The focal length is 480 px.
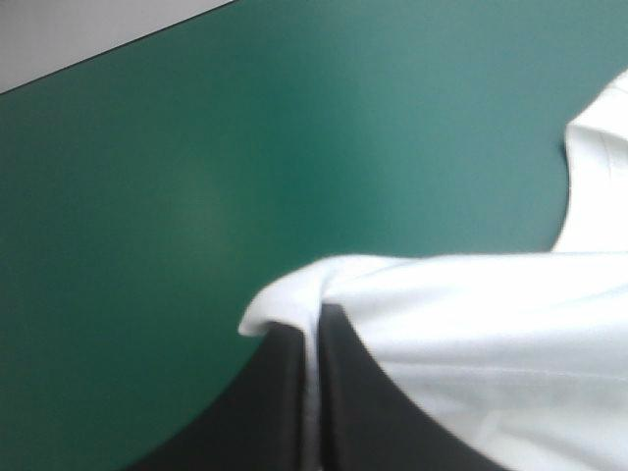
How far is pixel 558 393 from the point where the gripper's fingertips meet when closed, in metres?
0.134

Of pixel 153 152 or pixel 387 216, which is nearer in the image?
pixel 387 216

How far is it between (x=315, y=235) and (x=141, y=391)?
0.119m

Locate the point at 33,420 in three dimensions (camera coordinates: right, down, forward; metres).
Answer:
(-0.146, 0.111, 0.260)

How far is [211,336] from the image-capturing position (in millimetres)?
249

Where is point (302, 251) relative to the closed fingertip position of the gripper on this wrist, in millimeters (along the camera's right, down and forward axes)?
(-5, -11, 130)

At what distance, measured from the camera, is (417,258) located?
0.757 ft

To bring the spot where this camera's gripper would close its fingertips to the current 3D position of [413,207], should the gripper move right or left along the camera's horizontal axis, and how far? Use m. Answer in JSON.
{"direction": "right", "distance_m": 0.050}

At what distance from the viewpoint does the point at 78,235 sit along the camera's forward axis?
293mm

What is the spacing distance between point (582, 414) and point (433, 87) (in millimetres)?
167

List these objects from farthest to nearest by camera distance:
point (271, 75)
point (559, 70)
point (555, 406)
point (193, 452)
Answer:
point (271, 75) > point (559, 70) > point (555, 406) > point (193, 452)

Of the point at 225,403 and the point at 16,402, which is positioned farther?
the point at 16,402

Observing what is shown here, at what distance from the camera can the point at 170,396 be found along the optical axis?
244mm

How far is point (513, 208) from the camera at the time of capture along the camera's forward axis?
22.8cm

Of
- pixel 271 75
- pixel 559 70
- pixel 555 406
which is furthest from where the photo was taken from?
pixel 271 75

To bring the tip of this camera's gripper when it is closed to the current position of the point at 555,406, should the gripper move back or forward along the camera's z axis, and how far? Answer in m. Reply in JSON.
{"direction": "forward", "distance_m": 0.079}

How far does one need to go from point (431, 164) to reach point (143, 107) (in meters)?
0.185

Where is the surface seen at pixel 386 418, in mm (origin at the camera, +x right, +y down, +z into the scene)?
(11, 30, 71)

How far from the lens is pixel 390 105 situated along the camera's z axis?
26.4cm

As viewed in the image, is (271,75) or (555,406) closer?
(555,406)

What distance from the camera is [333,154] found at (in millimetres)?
264

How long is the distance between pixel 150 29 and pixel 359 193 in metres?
0.195

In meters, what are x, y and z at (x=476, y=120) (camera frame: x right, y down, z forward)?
(0.085, -0.047, 0.248)

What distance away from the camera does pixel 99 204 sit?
0.973ft

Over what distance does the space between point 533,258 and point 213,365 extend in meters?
0.159

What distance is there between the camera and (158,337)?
0.842 ft

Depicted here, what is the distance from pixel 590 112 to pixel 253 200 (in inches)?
6.82
